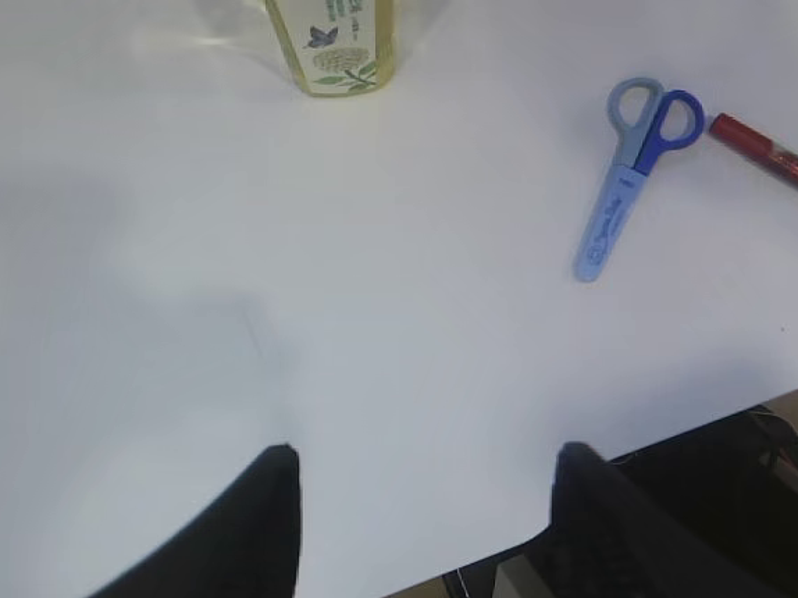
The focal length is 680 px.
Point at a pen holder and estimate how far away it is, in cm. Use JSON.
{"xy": [337, 42], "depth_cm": 32.7}
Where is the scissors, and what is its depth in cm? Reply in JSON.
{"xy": [642, 145], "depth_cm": 38.8}
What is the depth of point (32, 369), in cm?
37.6
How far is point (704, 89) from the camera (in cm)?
39.7
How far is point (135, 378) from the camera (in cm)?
37.6
